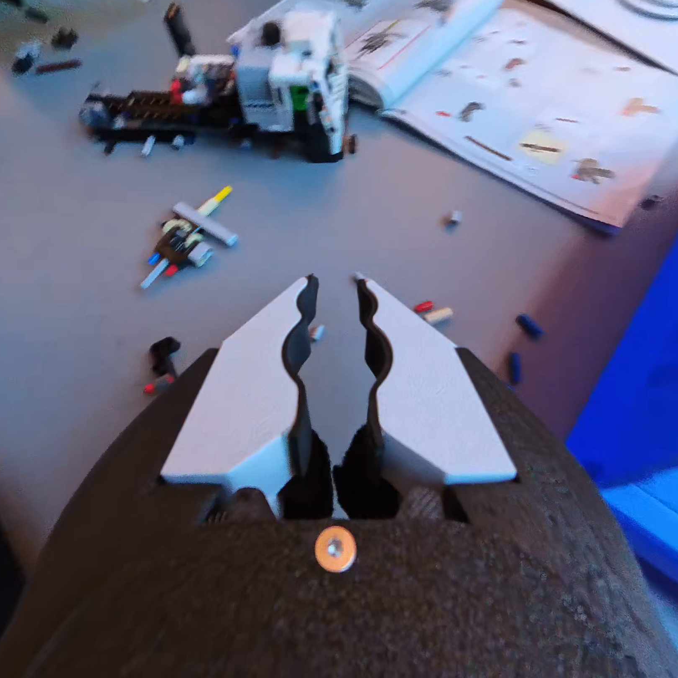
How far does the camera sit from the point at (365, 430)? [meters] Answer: 0.187 m.
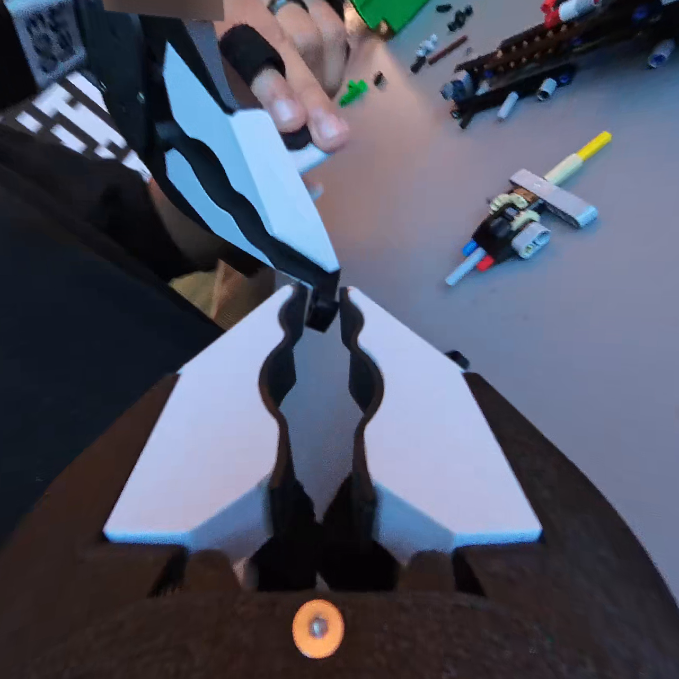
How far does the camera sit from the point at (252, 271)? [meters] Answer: 0.458 m.
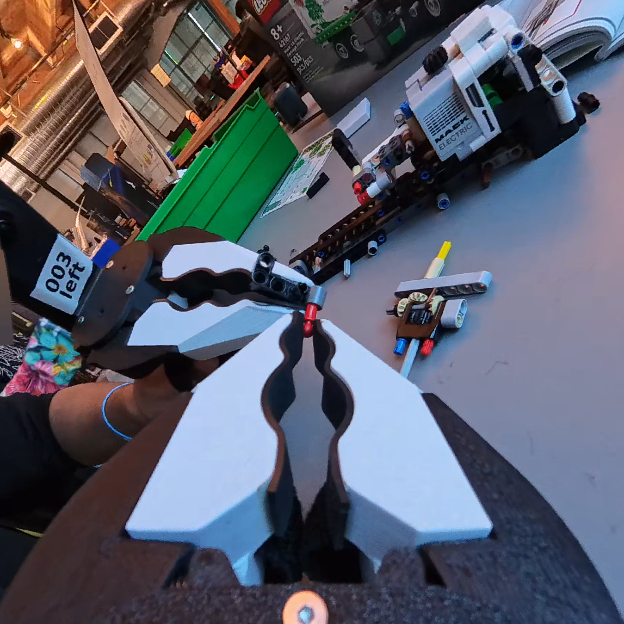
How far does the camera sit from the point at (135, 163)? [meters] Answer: 4.025 m.
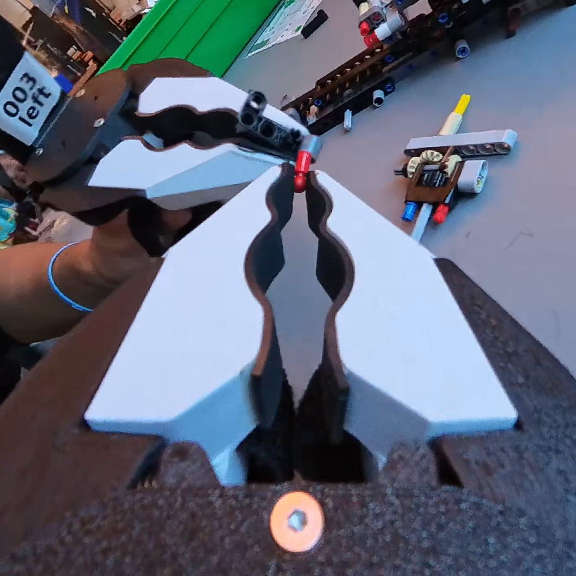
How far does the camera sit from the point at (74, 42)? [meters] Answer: 2.485 m.
